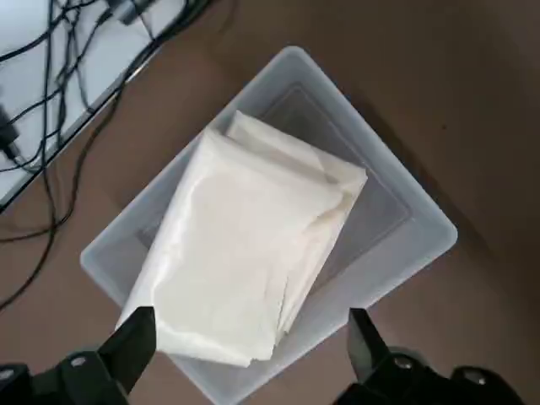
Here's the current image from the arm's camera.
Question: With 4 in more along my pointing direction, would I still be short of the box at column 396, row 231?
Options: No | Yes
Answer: Yes

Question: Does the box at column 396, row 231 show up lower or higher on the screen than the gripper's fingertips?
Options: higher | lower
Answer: higher

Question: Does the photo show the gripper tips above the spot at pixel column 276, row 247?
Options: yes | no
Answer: no

